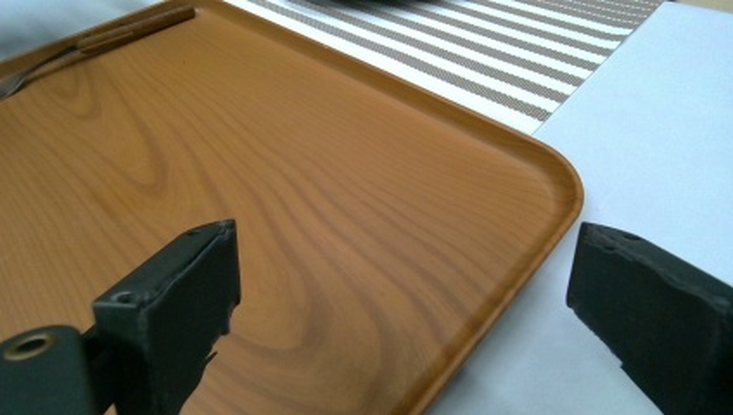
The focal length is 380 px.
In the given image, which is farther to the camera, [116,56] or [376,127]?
[116,56]

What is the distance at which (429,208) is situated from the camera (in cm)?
17.6

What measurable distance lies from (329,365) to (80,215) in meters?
0.154

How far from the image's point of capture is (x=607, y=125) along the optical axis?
21.0 centimetres

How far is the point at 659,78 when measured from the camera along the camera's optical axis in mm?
234

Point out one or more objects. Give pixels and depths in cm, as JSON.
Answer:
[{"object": "fork", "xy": [113, 37], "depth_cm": 31.0}, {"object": "tray", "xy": [286, 199], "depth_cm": 18.6}]

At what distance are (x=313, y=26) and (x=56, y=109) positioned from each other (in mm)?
197

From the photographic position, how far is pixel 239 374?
0.134 metres

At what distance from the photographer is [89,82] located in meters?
0.276

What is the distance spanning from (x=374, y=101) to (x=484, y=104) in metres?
0.068

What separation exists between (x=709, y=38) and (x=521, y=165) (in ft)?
0.653

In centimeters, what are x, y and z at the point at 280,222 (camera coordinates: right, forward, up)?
(-4.0, 17.7, -0.7)

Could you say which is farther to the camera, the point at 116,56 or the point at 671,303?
the point at 116,56

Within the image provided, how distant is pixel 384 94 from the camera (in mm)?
235

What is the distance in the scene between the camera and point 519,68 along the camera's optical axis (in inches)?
9.96

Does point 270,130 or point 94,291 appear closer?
point 94,291

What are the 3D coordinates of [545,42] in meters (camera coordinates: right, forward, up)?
(0.131, 0.272, 0.120)

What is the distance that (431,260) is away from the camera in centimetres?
15.8
